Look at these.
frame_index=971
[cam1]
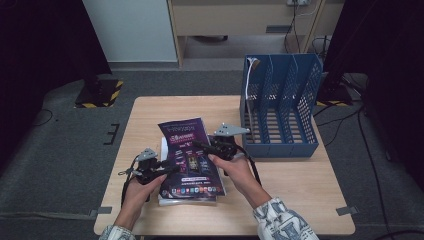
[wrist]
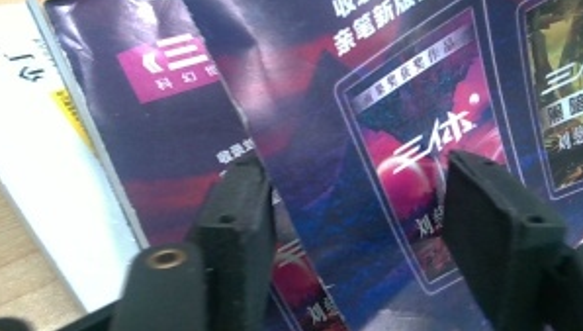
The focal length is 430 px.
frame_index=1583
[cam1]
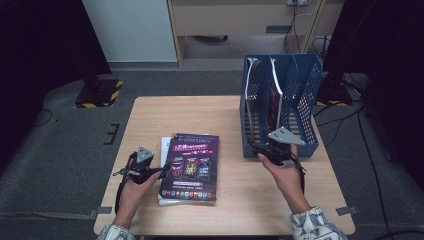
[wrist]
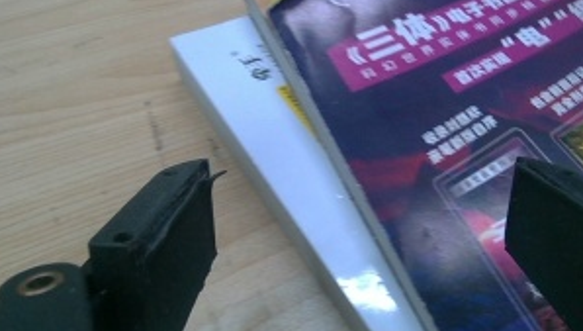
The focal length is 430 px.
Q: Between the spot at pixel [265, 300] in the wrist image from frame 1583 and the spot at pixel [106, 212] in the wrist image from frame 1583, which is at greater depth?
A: The spot at pixel [106, 212] in the wrist image from frame 1583.
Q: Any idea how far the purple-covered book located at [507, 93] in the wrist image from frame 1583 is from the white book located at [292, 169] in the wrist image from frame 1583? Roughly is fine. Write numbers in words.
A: Eight centimetres.
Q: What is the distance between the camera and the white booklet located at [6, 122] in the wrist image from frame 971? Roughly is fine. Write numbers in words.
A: Thirteen centimetres.
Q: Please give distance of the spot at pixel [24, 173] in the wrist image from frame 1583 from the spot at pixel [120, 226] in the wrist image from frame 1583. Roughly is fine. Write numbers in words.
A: Thirteen centimetres.
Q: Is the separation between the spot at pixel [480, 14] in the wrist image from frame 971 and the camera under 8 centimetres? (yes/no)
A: No.
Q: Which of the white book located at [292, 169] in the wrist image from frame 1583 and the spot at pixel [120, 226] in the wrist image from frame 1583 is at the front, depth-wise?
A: The spot at pixel [120, 226] in the wrist image from frame 1583.
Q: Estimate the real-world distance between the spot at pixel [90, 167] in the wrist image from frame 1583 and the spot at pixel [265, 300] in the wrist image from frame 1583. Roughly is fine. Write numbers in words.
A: Nine centimetres.
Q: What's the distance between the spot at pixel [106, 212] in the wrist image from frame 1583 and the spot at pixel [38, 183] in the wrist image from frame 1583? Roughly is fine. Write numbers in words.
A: Three centimetres.
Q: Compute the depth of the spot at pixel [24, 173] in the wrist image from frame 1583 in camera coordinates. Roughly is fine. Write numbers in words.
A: Seventeen centimetres.
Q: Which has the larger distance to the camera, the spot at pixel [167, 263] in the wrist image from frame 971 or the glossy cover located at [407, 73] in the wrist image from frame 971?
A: The glossy cover located at [407, 73] in the wrist image from frame 971.
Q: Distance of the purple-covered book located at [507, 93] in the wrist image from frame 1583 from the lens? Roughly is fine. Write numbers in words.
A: Fifteen centimetres.
